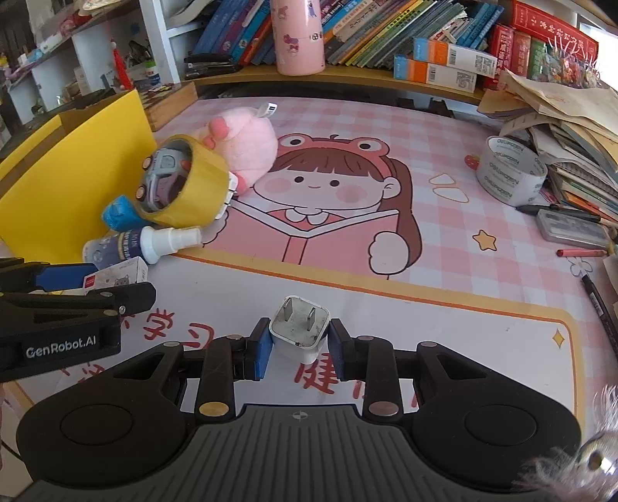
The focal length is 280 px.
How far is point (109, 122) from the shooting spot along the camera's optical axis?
0.757ft

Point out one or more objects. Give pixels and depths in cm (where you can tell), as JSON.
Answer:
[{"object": "pen", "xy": [579, 253]}, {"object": "white plug adapter", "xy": [299, 332], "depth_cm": 13.0}, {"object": "printed desk mat", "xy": [444, 309], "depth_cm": 18.5}]

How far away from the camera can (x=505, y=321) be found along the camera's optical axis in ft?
0.558

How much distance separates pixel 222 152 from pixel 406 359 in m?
0.243

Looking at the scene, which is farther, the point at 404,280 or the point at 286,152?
the point at 286,152

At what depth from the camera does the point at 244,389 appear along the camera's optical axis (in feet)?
0.536

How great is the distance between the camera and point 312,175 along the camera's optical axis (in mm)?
293

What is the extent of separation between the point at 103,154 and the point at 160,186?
0.101 m

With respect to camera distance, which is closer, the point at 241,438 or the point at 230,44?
the point at 241,438

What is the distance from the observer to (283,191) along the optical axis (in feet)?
0.917

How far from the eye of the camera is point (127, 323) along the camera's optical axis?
0.647 ft

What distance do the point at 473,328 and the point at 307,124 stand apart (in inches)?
12.95

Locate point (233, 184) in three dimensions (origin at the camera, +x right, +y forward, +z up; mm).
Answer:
(-61, 260, 68)

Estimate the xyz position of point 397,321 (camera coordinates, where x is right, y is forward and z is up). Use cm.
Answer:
(6.7, 18.3, -4.4)

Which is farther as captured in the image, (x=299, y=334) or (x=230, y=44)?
(x=230, y=44)

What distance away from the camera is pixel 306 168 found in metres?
0.302

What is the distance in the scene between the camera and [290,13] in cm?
33.8

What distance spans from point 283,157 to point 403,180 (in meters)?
0.137
